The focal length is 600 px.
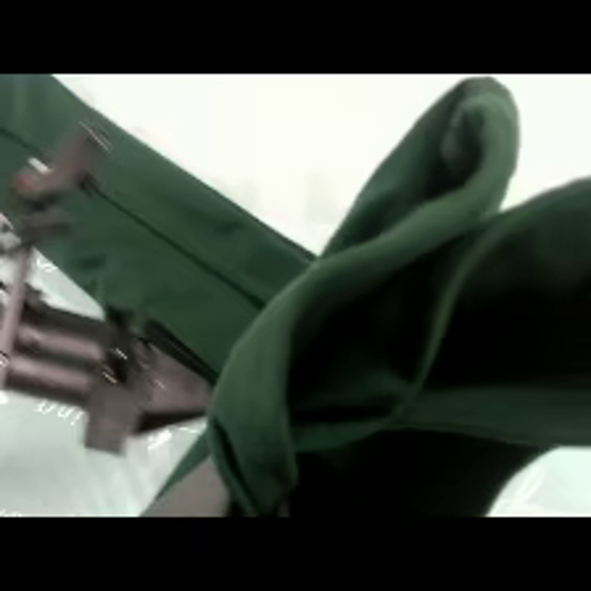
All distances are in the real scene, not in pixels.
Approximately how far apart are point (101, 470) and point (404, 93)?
377 mm

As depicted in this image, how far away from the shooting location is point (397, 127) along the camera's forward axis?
1.382ft

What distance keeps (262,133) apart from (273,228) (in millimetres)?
74

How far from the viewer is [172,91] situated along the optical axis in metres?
0.48

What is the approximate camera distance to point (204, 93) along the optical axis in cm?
47.2

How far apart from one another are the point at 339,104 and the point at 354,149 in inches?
1.38

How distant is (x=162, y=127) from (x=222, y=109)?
0.176 ft

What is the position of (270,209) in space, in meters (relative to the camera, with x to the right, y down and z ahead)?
(0.010, -0.089, 0.454)

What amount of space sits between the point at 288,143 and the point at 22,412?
1.071 ft

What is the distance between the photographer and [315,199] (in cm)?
44.3

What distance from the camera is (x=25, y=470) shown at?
53.8 centimetres

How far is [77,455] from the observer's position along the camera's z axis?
51.8cm

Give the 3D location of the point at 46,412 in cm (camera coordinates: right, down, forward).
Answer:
(-18.4, 7.4, 52.9)

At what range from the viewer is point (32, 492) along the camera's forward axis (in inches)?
21.06

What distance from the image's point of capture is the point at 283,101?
17.73 inches

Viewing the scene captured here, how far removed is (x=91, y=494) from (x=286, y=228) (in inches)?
10.95

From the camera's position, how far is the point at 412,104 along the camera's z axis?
16.39 inches

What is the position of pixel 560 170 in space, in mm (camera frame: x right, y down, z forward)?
(193, -101, 386)
